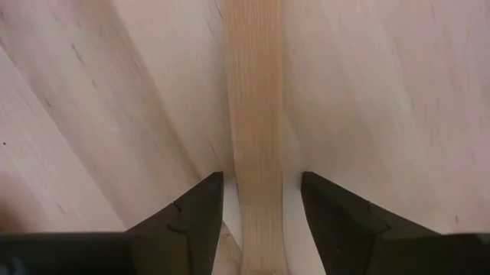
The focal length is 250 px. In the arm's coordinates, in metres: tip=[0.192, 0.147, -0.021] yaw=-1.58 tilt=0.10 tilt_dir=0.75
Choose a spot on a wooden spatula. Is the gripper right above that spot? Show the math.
Wooden spatula: pixel (256, 145)
Spot straight below the gripper: (266, 180)
Gap right in the picture: about -0.004 m
Gap up in the picture: about 0.019 m
Picture right, in the arm's axes = (cos(yaw), sin(yaw)) = (cos(-1.58), sin(-1.58)) = (-0.009, -1.000)
Picture up, in the arm's axes = (-sin(yaw), cos(yaw)) = (1.000, -0.009)
Move = gap right * picture right + gap up * picture up = -0.004 * (-0.009, -1.000) + 0.019 * (1.000, -0.009) = (0.019, 0.004) m
Target = tip + move = (0.192, 0.147) + (0.019, 0.004) = (0.211, 0.151) m
Length of the move = sqrt(0.019^2 + 0.004^2) = 0.019 m
Lined up (within 0.02 m)? 0.019 < 0.02, so yes
